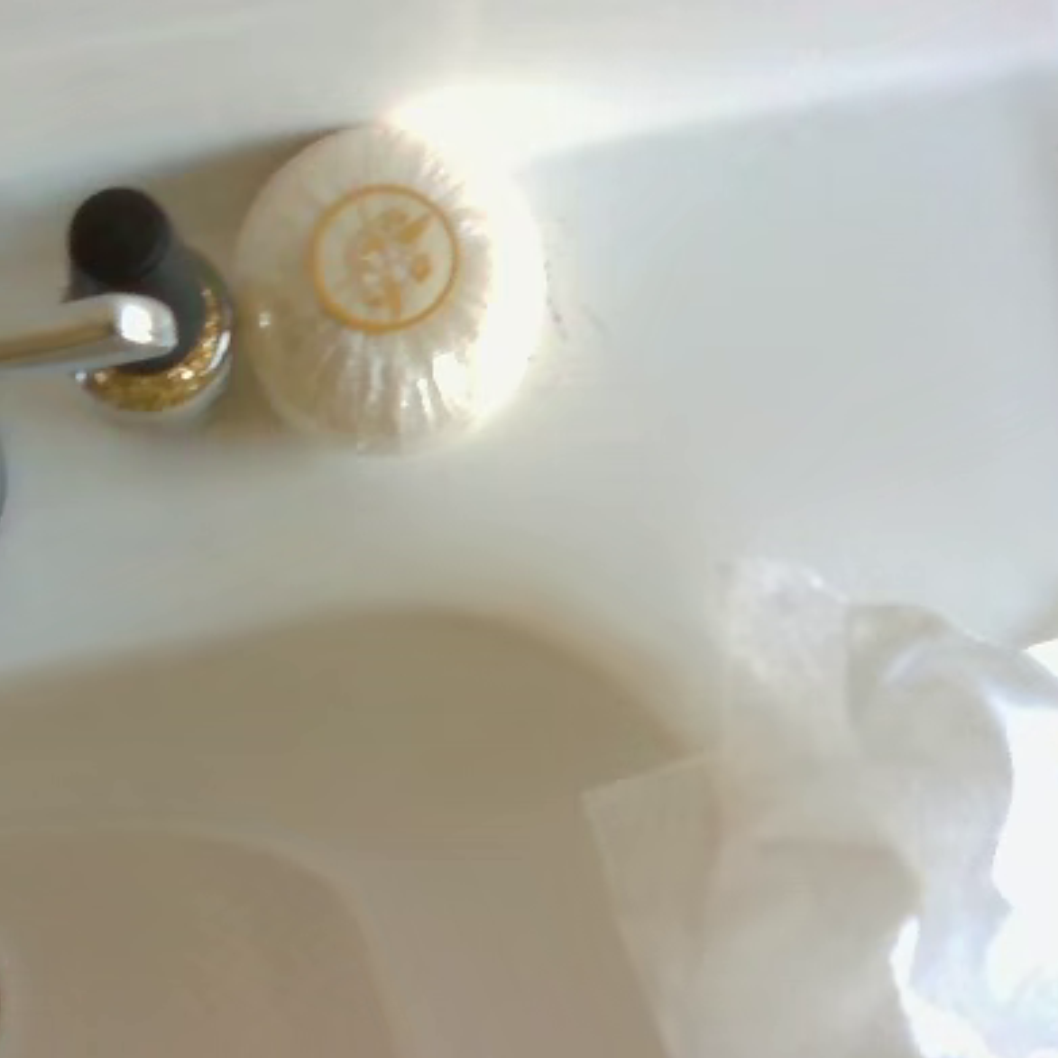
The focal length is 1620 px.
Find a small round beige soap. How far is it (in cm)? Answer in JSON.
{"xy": [391, 263], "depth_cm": 30.6}
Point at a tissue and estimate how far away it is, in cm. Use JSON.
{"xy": [883, 932], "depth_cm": 28.2}
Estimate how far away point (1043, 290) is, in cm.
34.2
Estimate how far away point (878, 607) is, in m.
0.33
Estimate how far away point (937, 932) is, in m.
0.28
